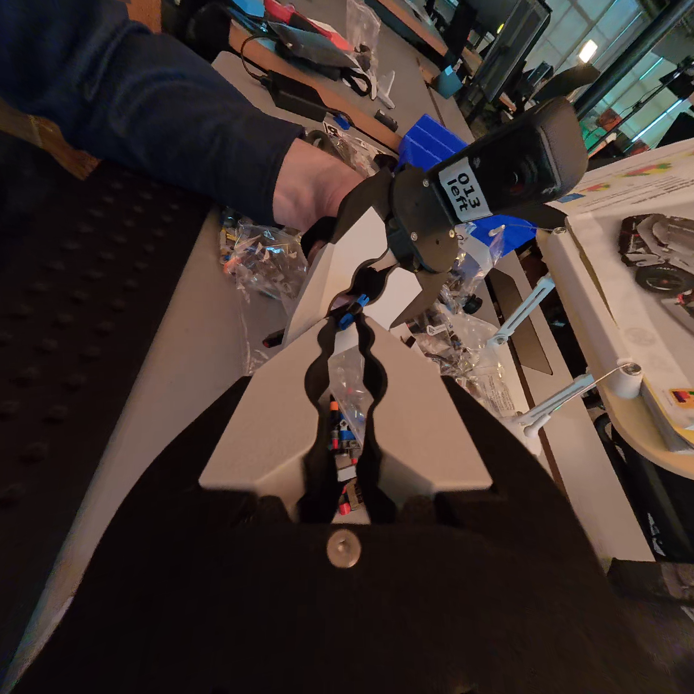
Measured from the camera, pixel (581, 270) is 296 mm away.
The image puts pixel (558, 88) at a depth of 2292 mm.
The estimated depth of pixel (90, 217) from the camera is 249 mm.
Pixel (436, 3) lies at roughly 4002 mm from the camera.
